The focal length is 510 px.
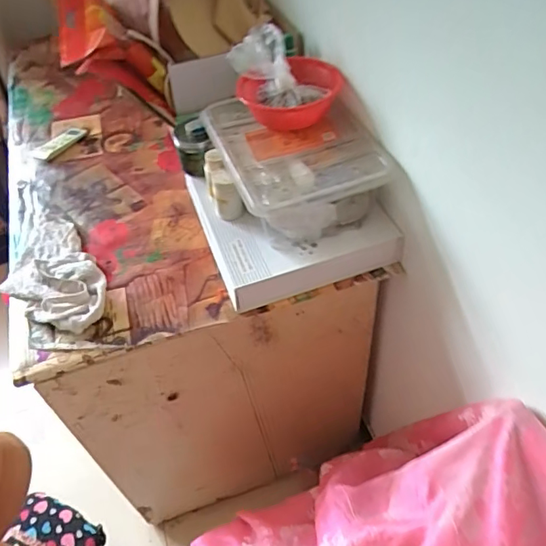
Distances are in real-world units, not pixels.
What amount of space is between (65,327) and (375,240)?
498 millimetres

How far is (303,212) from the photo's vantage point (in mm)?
745

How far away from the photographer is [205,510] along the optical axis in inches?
53.43

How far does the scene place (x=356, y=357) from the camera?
1.08 metres

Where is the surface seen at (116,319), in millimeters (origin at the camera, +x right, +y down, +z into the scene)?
(-246, 74, 793)

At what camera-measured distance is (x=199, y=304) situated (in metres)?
0.82

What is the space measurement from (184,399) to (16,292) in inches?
13.89

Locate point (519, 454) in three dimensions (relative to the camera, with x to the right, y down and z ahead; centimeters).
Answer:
(28.2, 20.8, 57.8)

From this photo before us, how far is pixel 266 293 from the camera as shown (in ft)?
2.58

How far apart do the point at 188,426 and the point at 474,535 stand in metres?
0.60

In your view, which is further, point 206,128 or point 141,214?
point 141,214

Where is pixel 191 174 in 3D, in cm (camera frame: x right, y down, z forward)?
(-15.8, -19.1, 98.3)

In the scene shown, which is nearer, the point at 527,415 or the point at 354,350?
the point at 527,415

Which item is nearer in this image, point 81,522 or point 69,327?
point 69,327

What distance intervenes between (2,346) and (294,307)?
5.437ft

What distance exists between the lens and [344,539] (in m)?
0.64

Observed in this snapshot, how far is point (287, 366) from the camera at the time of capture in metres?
1.00

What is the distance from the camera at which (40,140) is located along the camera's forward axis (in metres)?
1.17

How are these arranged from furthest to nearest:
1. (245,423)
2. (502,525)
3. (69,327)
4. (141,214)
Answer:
(245,423) → (141,214) → (69,327) → (502,525)

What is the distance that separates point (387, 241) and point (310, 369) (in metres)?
0.37

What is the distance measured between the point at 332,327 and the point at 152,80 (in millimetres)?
617

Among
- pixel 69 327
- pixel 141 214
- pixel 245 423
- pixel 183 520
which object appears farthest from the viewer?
pixel 183 520

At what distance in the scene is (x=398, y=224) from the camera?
79.5 centimetres
